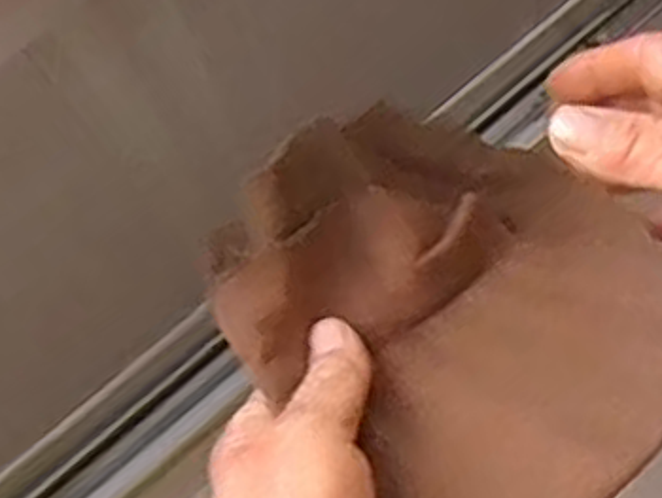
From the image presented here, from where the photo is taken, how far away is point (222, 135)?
21.71 inches

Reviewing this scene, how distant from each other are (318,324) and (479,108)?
0.468m

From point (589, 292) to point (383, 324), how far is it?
0.074 meters

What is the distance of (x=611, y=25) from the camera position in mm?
843

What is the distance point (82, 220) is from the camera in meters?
0.527

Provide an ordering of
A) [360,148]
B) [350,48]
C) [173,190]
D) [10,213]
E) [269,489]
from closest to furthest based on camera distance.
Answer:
1. [269,489]
2. [360,148]
3. [10,213]
4. [173,190]
5. [350,48]

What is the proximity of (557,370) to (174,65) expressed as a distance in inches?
8.14

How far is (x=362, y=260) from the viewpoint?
40.3 centimetres

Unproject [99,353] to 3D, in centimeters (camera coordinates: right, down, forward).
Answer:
(-13.7, 6.1, 65.2)

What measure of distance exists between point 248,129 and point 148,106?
97 mm

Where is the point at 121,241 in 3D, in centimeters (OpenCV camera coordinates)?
(-10.6, -0.4, 56.3)

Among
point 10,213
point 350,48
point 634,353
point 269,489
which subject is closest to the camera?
point 269,489

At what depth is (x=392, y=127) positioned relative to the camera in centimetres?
43.4

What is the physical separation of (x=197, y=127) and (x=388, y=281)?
163 millimetres

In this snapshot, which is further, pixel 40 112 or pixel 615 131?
pixel 40 112

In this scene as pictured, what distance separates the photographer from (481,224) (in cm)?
43.0

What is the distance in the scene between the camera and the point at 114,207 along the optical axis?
536 mm

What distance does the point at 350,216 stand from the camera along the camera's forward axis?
40.3 cm

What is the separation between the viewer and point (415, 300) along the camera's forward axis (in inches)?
16.03

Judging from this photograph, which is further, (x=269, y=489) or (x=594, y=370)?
(x=594, y=370)

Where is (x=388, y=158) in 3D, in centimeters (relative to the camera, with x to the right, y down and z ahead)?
(2.2, -3.5, 42.9)

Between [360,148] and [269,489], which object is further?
[360,148]

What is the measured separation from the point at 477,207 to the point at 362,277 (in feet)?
0.197
